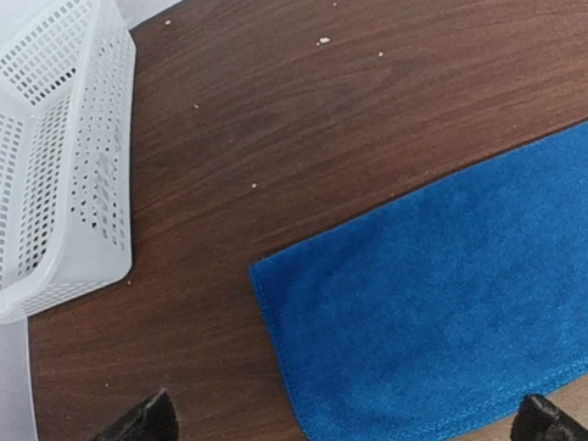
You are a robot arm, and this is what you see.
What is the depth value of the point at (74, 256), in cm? 23.9 centimetres or so.
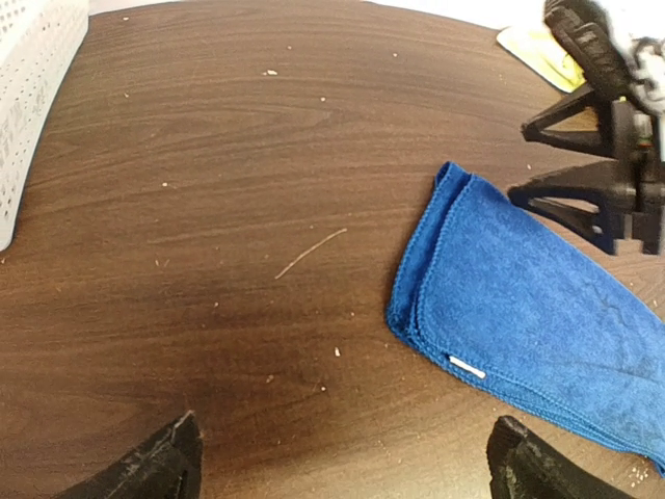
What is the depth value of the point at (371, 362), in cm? 18.8 centimetres or so.
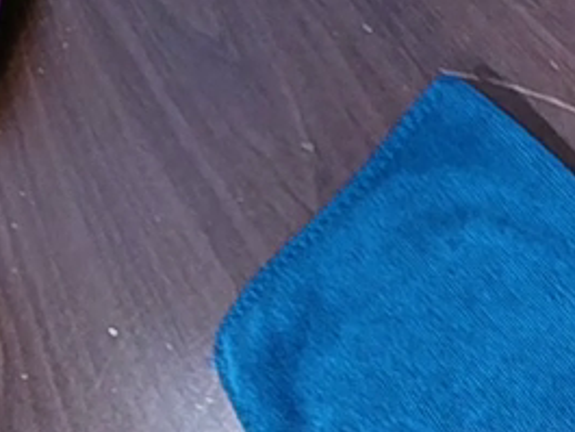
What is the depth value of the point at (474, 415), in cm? 21.4 centimetres or so.
